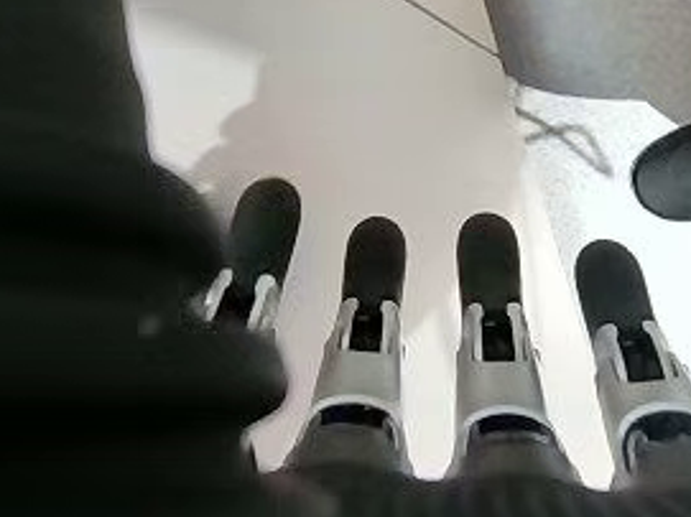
The z-distance from the camera to pixel <337, 6> is 25.7 cm.
From the lens, pixel <676, 8> is about 52.4 cm away.
The estimated depth of pixel <552, 59> from the camera is 55.5 cm.
Pixel <603, 47> sits 54.2 cm from the camera.
The estimated depth of pixel <536, 67> from the camera is 55.9 cm.
The camera's distance to pixel <636, 233> comes out to 55.0 cm.
The distance from pixel <552, 59> to pixel <536, 67> is 1.2 cm.
